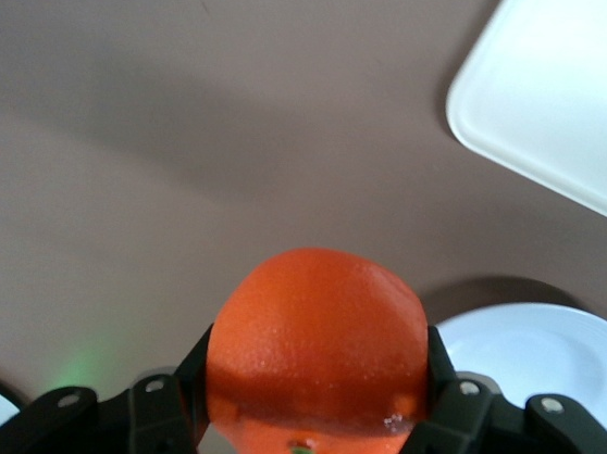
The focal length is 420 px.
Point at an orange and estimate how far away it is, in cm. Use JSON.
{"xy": [317, 355], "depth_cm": 11.7}
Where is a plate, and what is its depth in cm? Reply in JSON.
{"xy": [534, 348], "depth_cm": 37.8}
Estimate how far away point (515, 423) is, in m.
0.10
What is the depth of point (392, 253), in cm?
35.2
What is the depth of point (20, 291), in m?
0.40
